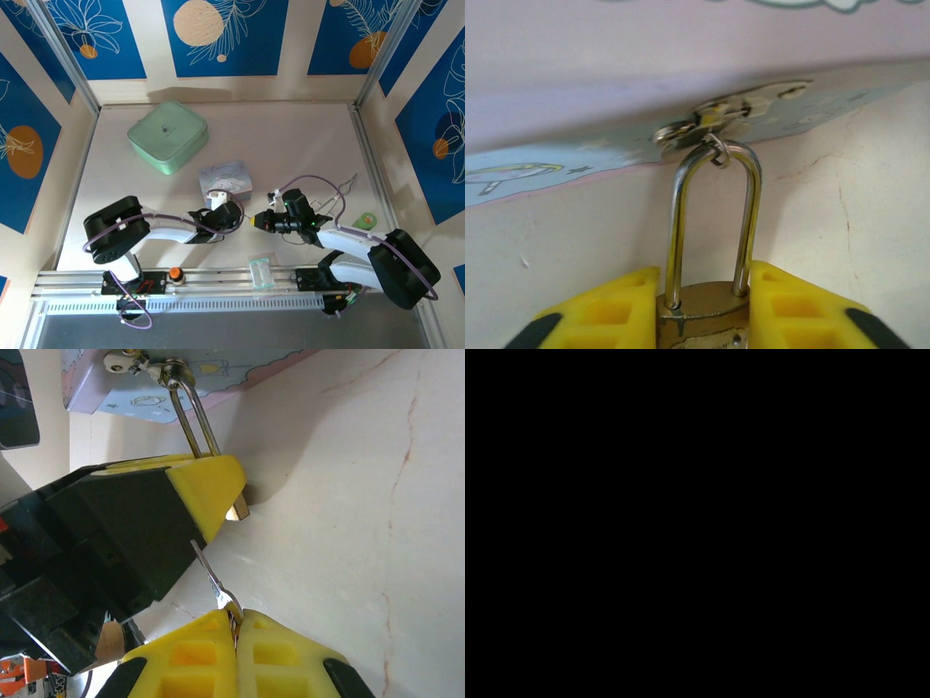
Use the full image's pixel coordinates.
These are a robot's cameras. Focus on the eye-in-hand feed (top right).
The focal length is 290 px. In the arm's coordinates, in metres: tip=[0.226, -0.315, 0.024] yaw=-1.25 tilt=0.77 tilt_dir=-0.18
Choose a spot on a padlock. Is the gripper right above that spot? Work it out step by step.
Padlock: pixel (698, 314)
Going straight down, the gripper lands at: (702, 280)
Error right in the picture: about -0.007 m
Error up in the picture: about -0.006 m
Picture right, in the arm's axes = (cos(yaw), sin(yaw)) = (cos(-1.25), sin(-1.25)) = (0.315, -0.949)
Picture up, in the arm's axes = (-sin(yaw), cos(yaw)) = (0.949, 0.315)
Move = error right * picture right + error up * picture up = -0.007 * (0.315, -0.949) + (-0.006) * (0.949, 0.315) = (-0.008, 0.005) m
Goal = tip + move = (0.226, -0.315) + (-0.008, 0.005) = (0.218, -0.310) m
Distance to move = sqrt((-0.008)^2 + 0.005^2) = 0.009 m
Lined up (within 0.02 m)? 0.009 < 0.02, so yes
